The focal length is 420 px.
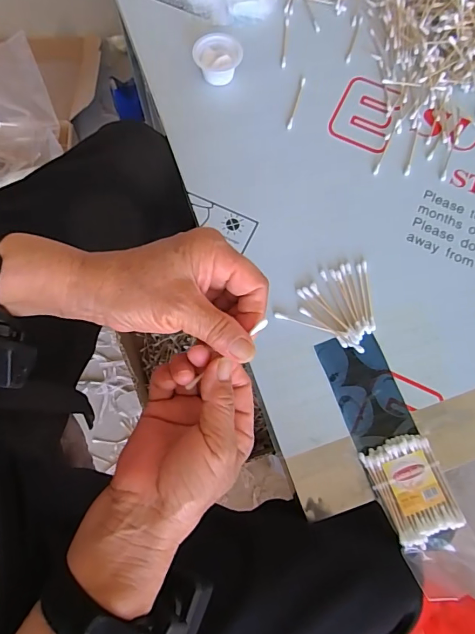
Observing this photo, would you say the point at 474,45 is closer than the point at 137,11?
Yes

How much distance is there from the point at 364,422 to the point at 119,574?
0.24m

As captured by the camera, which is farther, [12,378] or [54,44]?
[54,44]

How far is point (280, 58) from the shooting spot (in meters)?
0.49

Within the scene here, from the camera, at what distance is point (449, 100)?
0.48 metres

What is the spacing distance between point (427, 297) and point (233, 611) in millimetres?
325

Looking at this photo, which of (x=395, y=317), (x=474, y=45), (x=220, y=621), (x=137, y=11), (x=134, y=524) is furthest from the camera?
(x=137, y=11)

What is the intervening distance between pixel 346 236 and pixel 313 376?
15.1cm

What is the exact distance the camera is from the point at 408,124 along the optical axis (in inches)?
18.49

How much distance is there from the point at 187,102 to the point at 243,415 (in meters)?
0.38

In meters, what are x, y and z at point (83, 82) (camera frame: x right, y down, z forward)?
(-0.391, -0.594, 1.057)

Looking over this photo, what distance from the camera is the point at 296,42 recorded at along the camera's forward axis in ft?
1.63

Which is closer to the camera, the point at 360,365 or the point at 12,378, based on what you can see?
the point at 12,378

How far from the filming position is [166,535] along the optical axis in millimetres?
235

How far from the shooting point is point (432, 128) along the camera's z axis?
472 millimetres

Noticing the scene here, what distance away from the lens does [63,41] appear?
105.3 centimetres

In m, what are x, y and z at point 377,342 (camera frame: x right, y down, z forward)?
(0.136, 0.024, 0.406)

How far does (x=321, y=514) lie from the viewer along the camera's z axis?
35.9cm

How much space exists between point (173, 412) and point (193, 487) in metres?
0.07

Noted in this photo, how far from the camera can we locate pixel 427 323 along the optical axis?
0.41 meters

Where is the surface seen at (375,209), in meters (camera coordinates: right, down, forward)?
(0.148, -0.115, 0.445)

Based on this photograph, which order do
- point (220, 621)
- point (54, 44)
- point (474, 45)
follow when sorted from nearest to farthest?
point (220, 621), point (474, 45), point (54, 44)

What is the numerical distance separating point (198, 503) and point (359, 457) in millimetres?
187
